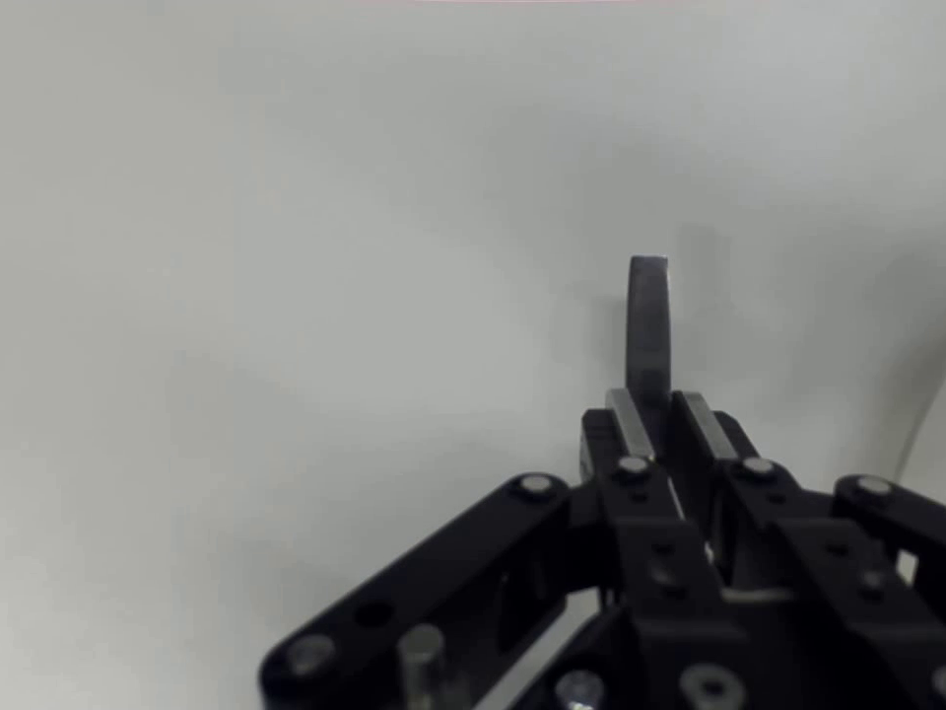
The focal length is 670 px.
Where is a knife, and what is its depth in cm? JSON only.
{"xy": [648, 317], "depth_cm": 17.6}
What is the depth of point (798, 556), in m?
0.09
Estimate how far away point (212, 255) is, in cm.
20.2
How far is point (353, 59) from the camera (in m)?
0.20
